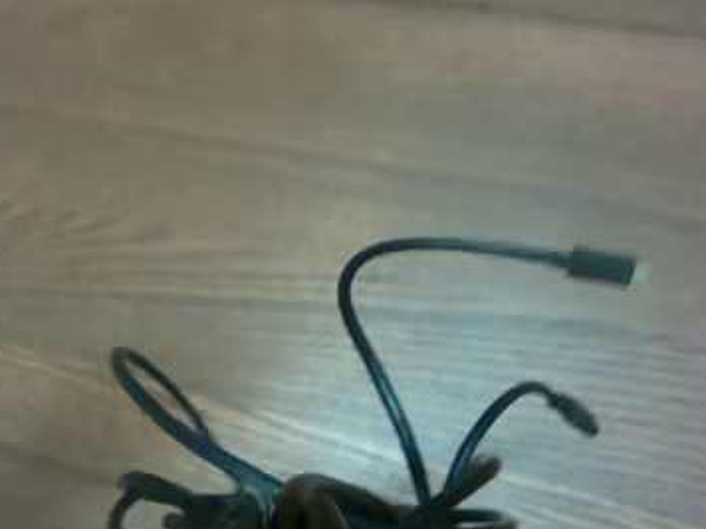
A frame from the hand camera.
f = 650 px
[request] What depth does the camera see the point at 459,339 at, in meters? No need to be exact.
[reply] 0.48 meters.
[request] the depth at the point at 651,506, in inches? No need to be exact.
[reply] 17 inches.
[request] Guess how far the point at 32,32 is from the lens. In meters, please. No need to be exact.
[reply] 0.60 meters.
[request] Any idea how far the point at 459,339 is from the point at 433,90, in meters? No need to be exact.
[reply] 0.21 meters.
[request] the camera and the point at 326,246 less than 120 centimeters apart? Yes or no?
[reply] Yes.
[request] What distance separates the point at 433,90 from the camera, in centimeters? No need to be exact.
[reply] 55 centimeters.
